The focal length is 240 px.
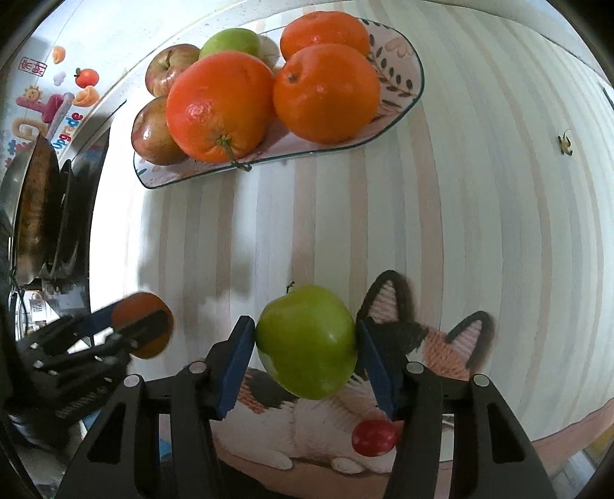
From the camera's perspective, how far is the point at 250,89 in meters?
0.10

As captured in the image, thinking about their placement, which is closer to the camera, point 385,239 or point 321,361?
point 321,361

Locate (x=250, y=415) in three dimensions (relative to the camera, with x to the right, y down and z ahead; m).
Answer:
(-0.046, 0.130, 0.164)

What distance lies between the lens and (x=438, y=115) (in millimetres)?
127

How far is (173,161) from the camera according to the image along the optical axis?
16.8cm

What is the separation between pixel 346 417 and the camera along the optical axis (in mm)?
140

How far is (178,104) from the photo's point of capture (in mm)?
102

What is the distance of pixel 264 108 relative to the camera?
114mm

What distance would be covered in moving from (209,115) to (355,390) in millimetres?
190

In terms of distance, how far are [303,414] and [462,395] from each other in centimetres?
12.9

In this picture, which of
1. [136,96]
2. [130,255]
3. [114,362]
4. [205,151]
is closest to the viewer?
[114,362]

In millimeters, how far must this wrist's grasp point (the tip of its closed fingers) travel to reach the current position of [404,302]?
60

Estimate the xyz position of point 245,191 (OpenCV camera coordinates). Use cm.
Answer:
(-4.5, -5.3, 17.1)

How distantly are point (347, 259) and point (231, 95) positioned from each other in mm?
119

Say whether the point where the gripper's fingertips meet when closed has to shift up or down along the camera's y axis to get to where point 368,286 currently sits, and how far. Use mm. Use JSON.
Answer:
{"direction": "up", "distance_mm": 21}

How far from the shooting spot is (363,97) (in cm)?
9.3

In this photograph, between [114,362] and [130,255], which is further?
[130,255]

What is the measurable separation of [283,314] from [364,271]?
0.205 ft

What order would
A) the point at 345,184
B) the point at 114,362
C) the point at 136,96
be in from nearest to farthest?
the point at 114,362
the point at 345,184
the point at 136,96

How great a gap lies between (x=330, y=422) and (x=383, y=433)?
0.04 m

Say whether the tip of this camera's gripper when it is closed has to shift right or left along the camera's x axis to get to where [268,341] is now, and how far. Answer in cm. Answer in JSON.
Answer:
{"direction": "left", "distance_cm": 1.8}

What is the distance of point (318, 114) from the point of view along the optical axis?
0.10 m

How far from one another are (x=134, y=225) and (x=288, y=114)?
22.1 cm

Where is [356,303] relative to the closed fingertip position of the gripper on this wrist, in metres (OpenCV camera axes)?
(0.031, -0.010, 0.014)

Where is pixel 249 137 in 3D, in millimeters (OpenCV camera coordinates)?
(-33, -72, 123)

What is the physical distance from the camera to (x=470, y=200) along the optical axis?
122 millimetres

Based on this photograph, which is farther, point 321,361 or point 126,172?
point 126,172
